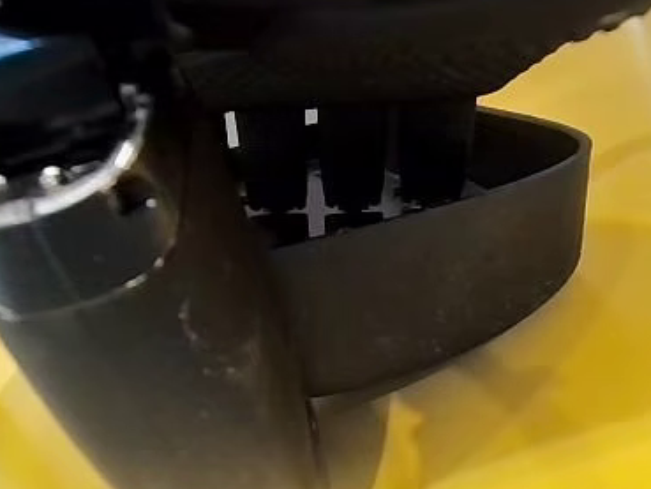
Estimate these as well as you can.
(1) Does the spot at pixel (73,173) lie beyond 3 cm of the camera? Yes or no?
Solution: Yes.
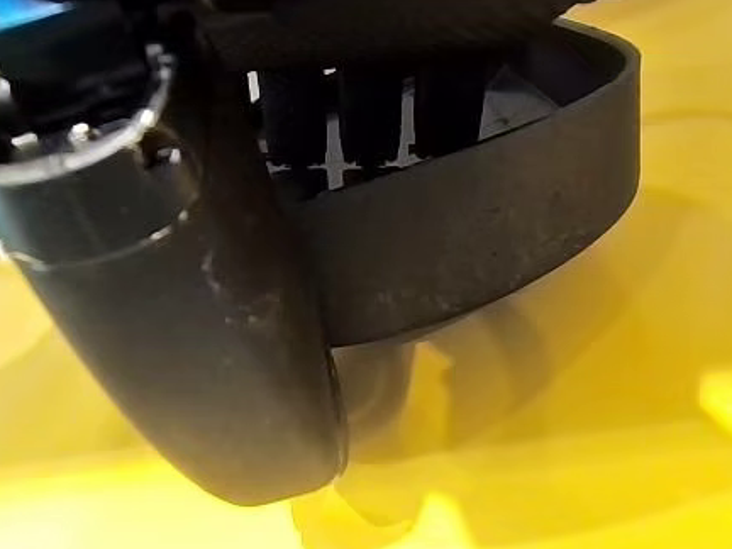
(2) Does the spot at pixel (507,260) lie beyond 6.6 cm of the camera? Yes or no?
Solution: Yes.
